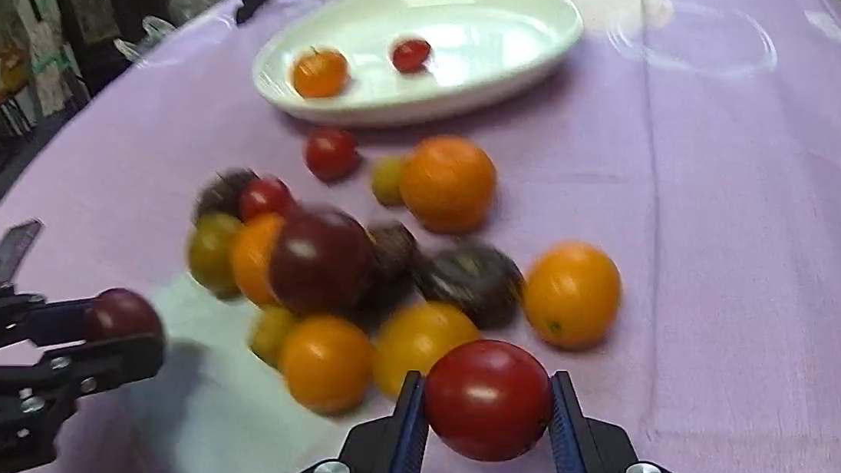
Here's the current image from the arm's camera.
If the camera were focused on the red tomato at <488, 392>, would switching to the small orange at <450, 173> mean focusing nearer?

no

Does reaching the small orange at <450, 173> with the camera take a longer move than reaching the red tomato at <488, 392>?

yes

